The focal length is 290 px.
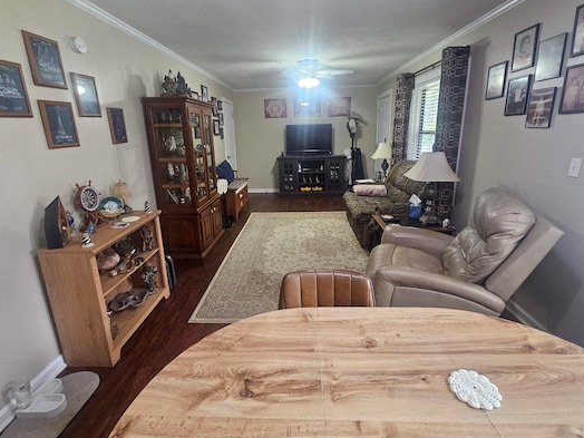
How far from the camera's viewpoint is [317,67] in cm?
407

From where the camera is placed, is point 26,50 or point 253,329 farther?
point 26,50

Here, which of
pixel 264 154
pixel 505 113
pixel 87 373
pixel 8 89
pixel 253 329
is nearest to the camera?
pixel 253 329

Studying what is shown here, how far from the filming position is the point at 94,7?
83.7 inches

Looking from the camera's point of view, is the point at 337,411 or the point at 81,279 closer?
the point at 337,411

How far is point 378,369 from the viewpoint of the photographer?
0.90m

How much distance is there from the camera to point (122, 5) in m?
2.11

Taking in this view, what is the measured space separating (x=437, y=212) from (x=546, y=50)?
1588mm

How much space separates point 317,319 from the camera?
3.66 feet

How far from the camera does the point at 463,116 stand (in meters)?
2.90

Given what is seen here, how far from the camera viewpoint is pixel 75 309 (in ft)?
6.07

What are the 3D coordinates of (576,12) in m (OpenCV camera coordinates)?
(1.71, -1.24, 1.66)

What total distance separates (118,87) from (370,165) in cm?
527

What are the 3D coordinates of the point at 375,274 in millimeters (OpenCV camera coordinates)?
(552, 362, 1947)

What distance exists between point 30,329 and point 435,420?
2.14 m

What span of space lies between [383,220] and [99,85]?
2.81 metres

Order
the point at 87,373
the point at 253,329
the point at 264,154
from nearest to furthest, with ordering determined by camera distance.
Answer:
1. the point at 253,329
2. the point at 87,373
3. the point at 264,154

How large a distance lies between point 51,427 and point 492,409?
2.03 metres

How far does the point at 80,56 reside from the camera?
2078 mm

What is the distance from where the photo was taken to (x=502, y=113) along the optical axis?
2.36 m

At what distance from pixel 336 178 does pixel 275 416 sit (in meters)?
5.99

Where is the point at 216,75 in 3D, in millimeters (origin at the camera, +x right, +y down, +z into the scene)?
(-1270, -2449, 4827)

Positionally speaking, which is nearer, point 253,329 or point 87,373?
point 253,329
